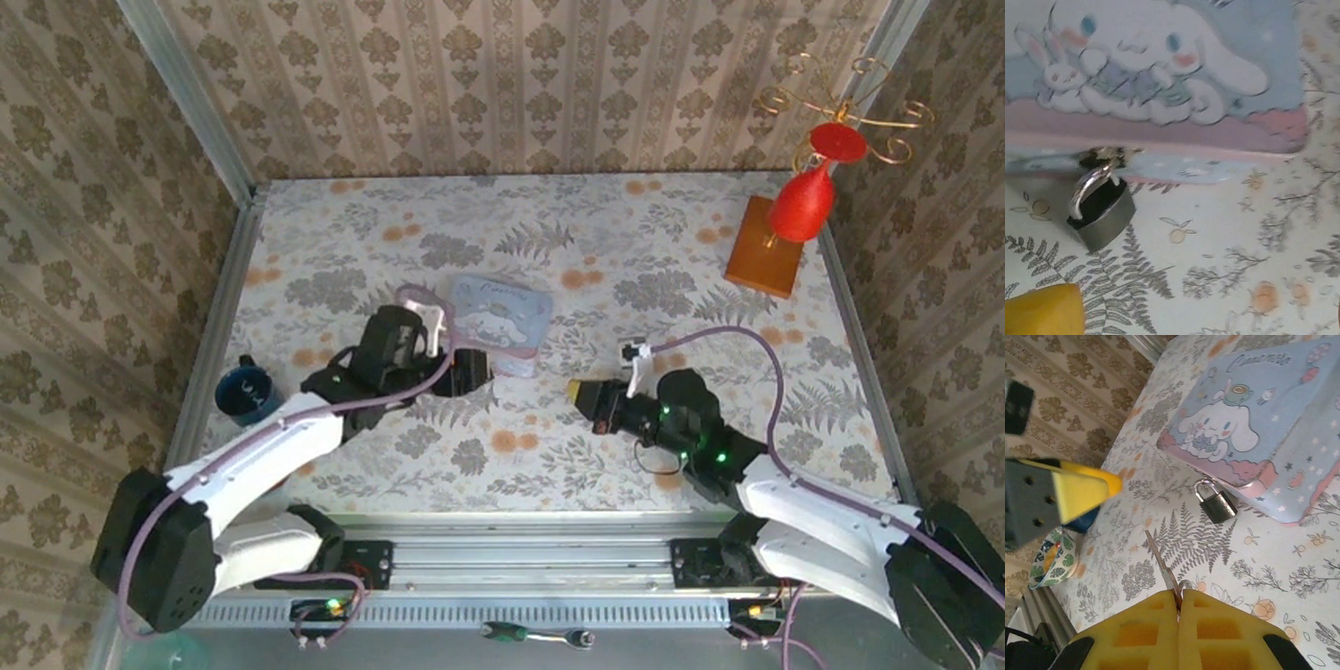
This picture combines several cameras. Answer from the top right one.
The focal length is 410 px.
Please tell me how far I should go up or down in the gripper's own frame to center on the pastel cartoon tin box @ (1118, 39).
a. 0.04 m down
b. 0.04 m up
b. 0.04 m up
how far ahead along the gripper direction is the pastel cartoon tin box @ (1118, 39)
a. 0.09 m
b. 0.26 m
c. 0.05 m
d. 0.15 m
a. 0.09 m
distance from fingertips to the tiny dark padlock @ (1101, 209)?
a. 0.06 m
b. 0.10 m
c. 0.03 m
d. 0.18 m
b. 0.10 m
What's the horizontal offset of the pastel cartoon tin box @ (1118, 39) from the tool tip in this view?
a. 0.04 m to the left
b. 0.04 m to the right
a. 0.04 m to the left
